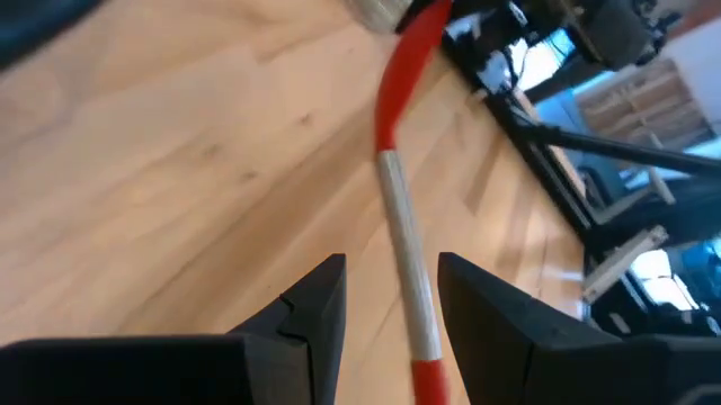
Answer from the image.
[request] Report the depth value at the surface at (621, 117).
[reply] 428.5 cm
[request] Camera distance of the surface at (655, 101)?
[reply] 407.2 cm
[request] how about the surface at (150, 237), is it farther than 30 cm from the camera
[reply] Nope
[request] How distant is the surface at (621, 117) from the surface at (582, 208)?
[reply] 467.6 cm
